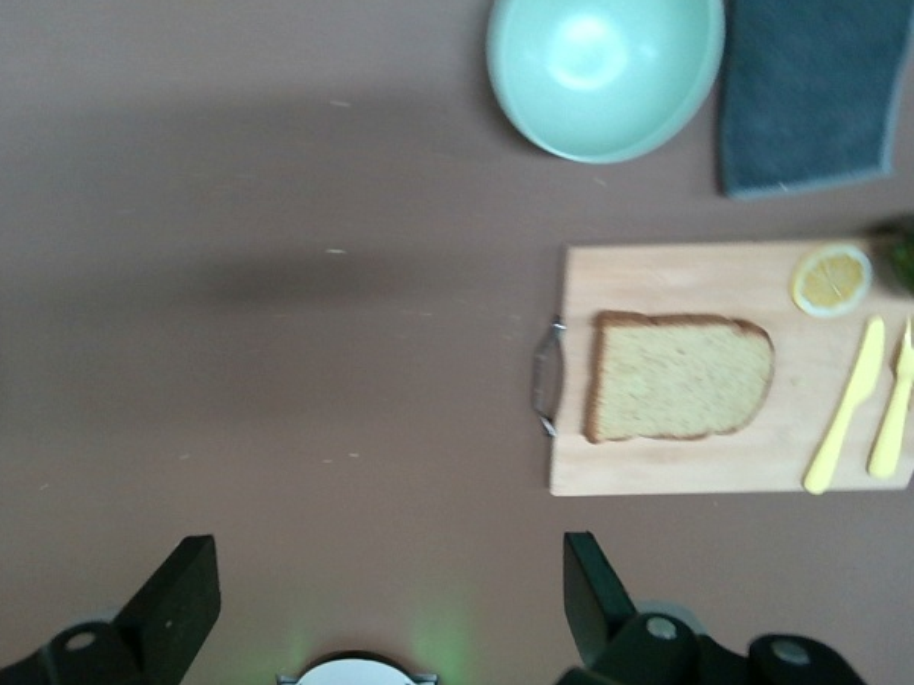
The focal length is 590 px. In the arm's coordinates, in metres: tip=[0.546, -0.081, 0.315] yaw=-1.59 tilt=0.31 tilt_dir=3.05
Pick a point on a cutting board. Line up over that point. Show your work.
Cutting board: at (736, 280)
Going straight down, the gripper lands at: (422, 236)
Error right in the image ≈ 0.246 m
Error up in the image ≈ -0.033 m
Image right, in the arm's axes = (cos(yaw), sin(yaw)) = (cos(-1.59), sin(-1.59)) = (-0.019, -1.000)
Image up, in the arm's axes = (-sin(yaw), cos(yaw)) = (1.000, -0.019)
Move = error right × image right + error up × image up = 0.246 × (-0.019, -1.000) + (-0.033) × (1.000, -0.019) = (-0.038, -0.245) m
Goal = tip + move = (0.546, -0.081) + (-0.038, -0.245) = (0.508, -0.326) m
Length of the move = √((-0.038)² + (-0.245)²) = 0.248 m
Lined up to begin with (within 0.02 m)? 0.248 ≥ 0.02, so no
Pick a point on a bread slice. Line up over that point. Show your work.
Bread slice: at (689, 375)
Going straight down, the gripper lands at: (422, 236)
Error right in the image ≈ 0.218 m
Error up in the image ≈ -0.113 m
Image right, in the arm's axes = (cos(yaw), sin(yaw)) = (cos(-1.59), sin(-1.59)) = (-0.019, -1.000)
Image up, in the arm's axes = (-sin(yaw), cos(yaw)) = (1.000, -0.019)
Move = error right × image right + error up × image up = 0.218 × (-0.019, -1.000) + (-0.113) × (1.000, -0.019) = (-0.117, -0.216) m
Goal = tip + move = (0.546, -0.081) + (-0.117, -0.216) = (0.429, -0.297) m
Length of the move = √((-0.117)² + (-0.216)²) = 0.246 m
Lined up to begin with (within 0.02 m)? 0.246 ≥ 0.02, so no
